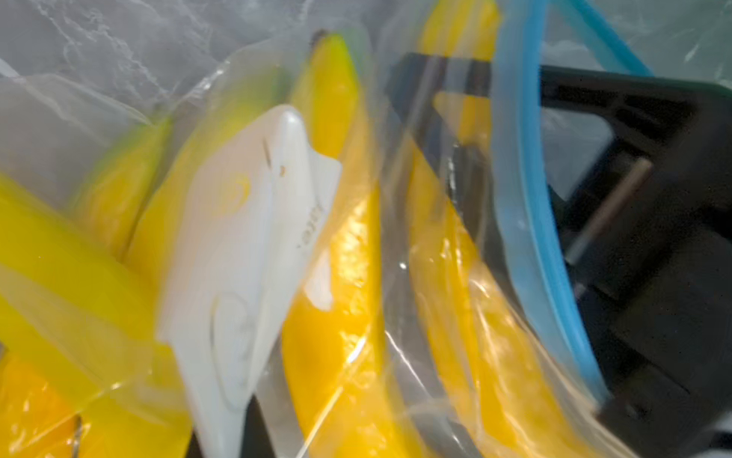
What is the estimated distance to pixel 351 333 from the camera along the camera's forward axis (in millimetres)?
142

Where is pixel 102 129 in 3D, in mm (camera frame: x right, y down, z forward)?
(-102, -35, 176)

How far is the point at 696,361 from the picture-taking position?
13.2 cm

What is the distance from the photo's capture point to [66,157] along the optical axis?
0.17m

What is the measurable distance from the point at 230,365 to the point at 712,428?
0.10 m

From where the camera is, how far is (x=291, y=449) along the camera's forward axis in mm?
191

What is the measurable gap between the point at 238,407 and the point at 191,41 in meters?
0.15

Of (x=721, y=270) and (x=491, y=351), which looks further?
(x=491, y=351)

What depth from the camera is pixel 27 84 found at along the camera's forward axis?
165 millimetres

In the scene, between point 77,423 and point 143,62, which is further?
point 143,62

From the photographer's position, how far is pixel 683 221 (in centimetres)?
13.7

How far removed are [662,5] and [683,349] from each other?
0.19 m

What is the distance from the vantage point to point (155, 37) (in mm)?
182

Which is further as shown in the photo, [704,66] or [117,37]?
[704,66]

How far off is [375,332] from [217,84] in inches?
4.18

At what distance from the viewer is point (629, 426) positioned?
139mm

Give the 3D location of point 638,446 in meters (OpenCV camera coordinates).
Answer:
(0.056, 0.042, 0.138)

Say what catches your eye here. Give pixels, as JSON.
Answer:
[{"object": "bag", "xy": [243, 251]}, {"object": "blue zip", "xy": [521, 81]}]
